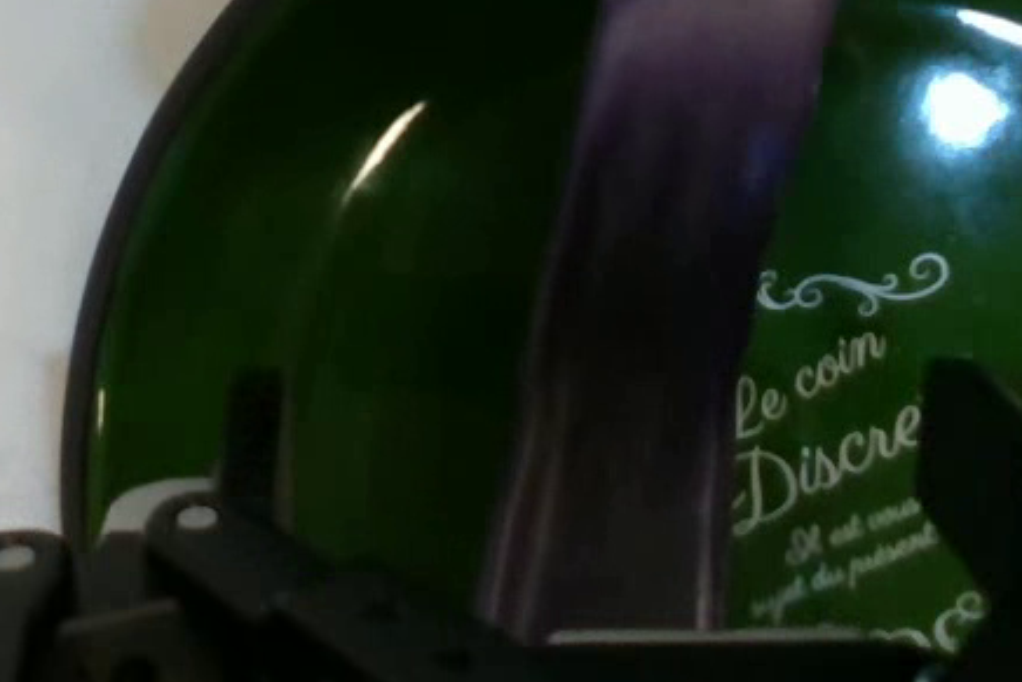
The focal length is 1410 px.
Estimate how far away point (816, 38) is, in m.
0.180
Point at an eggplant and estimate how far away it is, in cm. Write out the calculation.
Location: (690, 162)
Edge pixels: (582, 107), (795, 151)
Size in pixels = sqrt((795 - 582)^2 + (151 - 107)^2) = 217 px
Real size ≈ 2.8 cm
Depth = focal length * real size / size in pixels = 1410 * 2.8 / 217 = 18.2 cm
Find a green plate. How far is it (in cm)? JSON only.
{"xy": [289, 205], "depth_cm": 22.3}
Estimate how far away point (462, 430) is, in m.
0.229
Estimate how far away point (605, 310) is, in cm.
19.1
